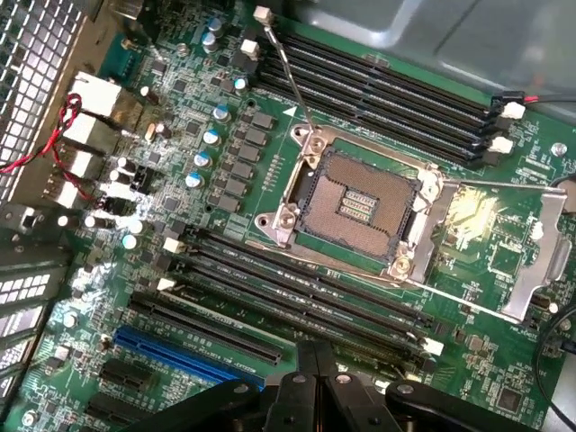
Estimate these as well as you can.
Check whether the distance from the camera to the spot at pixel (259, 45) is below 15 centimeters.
No
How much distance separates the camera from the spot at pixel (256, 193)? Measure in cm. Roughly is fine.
21 centimeters
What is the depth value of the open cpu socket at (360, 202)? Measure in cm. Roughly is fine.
21 centimeters
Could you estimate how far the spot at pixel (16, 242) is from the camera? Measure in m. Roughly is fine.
0.18 meters
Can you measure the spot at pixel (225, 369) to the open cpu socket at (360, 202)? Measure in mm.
122 millimeters
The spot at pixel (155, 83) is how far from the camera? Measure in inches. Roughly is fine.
8 inches
